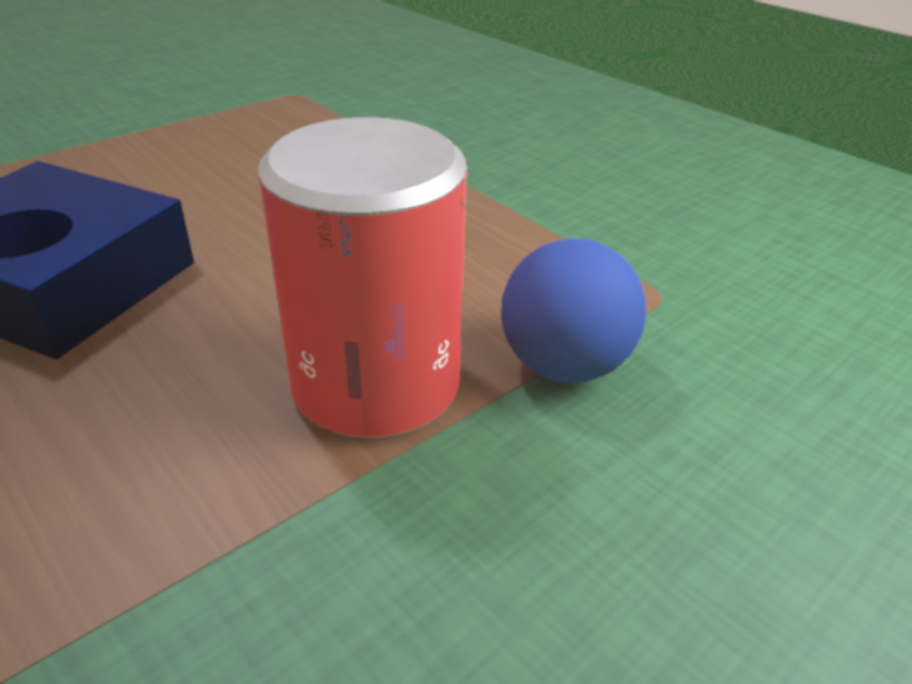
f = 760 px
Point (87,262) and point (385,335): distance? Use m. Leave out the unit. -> 0.16
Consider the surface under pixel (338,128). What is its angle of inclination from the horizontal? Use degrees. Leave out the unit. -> 0
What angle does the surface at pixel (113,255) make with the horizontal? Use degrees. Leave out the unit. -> 90
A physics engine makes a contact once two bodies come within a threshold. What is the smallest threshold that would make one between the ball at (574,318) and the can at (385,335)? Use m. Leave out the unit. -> 0.02
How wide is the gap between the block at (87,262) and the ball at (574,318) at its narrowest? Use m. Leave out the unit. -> 0.18
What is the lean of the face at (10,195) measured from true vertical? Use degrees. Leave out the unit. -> 90
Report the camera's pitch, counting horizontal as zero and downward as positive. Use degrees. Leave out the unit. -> 38
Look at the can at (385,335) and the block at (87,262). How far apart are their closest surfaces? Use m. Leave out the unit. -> 0.10
